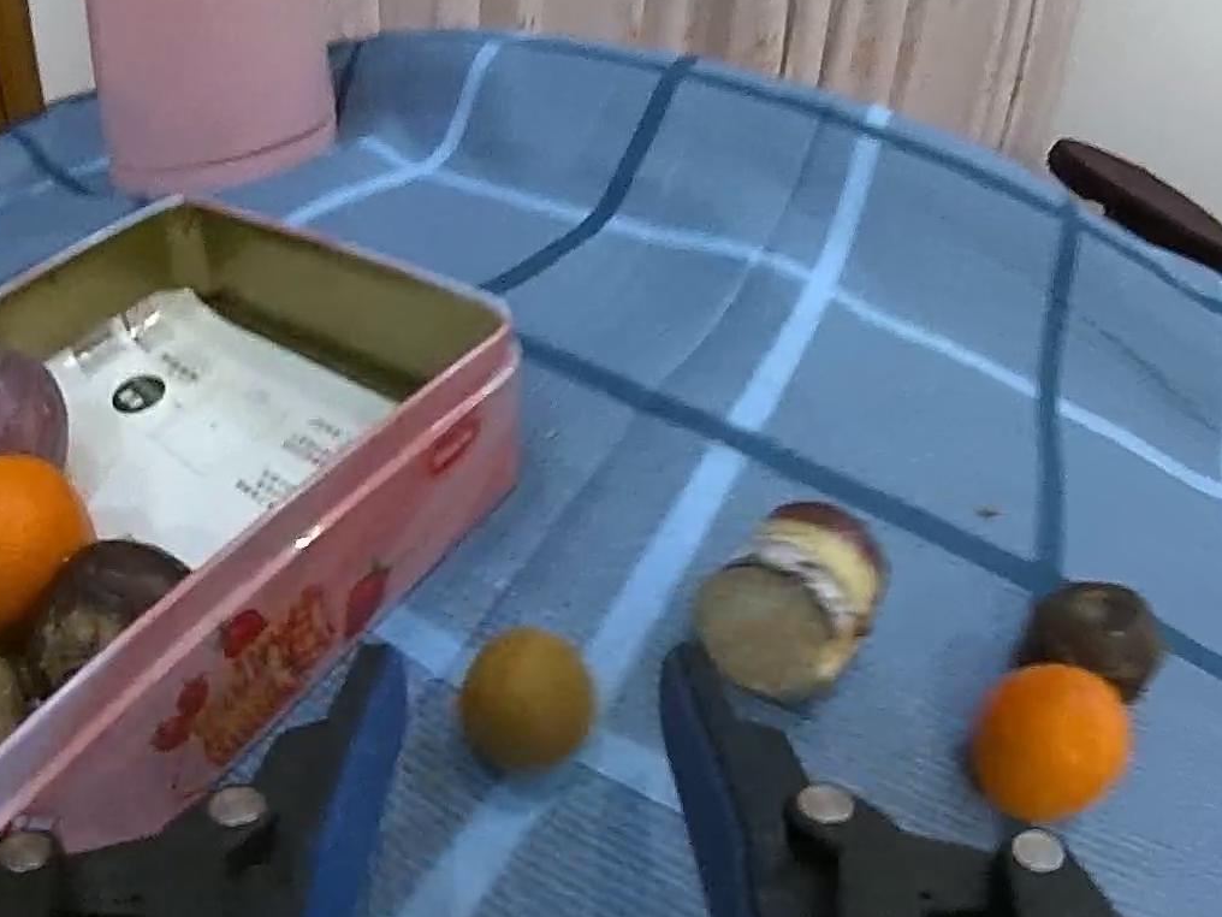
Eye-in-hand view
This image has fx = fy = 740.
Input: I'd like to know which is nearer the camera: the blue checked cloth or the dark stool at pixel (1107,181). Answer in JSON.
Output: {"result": "blue checked cloth"}
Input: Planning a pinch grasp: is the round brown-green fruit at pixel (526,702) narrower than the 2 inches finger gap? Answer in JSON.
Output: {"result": true}
